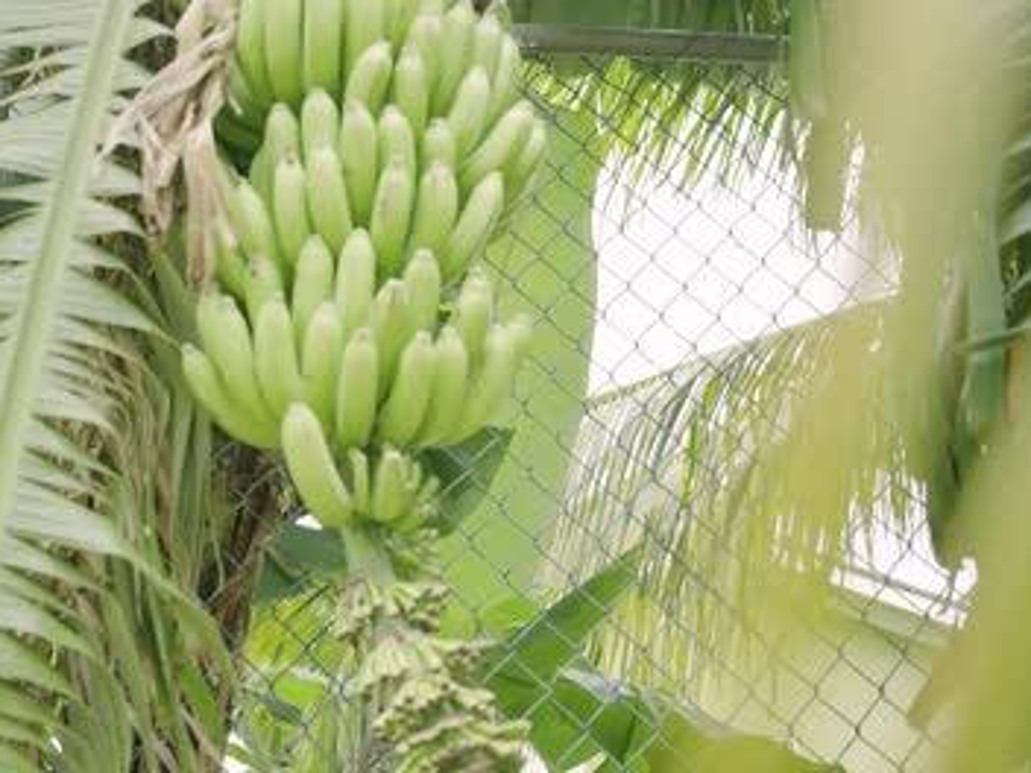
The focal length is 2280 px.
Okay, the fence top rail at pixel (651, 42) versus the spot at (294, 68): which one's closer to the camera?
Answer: spot at (294, 68)
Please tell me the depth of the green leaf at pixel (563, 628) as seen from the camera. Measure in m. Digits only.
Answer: 3.658
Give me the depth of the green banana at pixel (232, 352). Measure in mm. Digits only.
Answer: 2221
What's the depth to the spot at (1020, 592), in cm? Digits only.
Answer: 137.9
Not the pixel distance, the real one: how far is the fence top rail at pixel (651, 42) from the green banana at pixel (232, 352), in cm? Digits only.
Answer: 112.6
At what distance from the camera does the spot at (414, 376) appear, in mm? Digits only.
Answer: 2153
